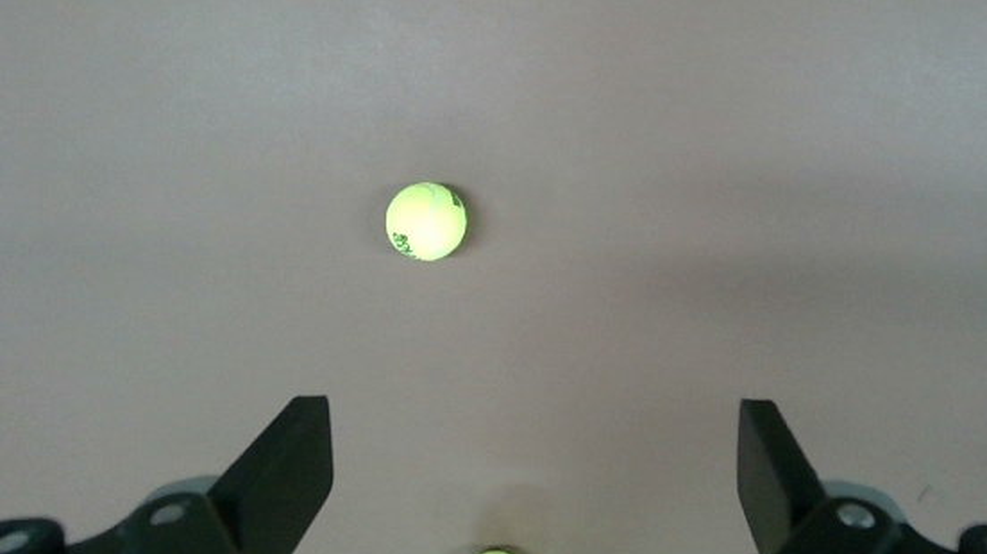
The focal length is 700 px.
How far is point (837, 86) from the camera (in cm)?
63.0
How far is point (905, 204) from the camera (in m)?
0.641
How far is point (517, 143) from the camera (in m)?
0.633
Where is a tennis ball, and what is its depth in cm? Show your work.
Position in the image: (426, 222)
Endpoints: (387, 221), (465, 221)
Apparent span = 465 - 387 = 78 px
True span ~ 6.6 cm
Depth = focal length * true span / apparent span = 700 * 6.6 / 78 = 59.2 cm
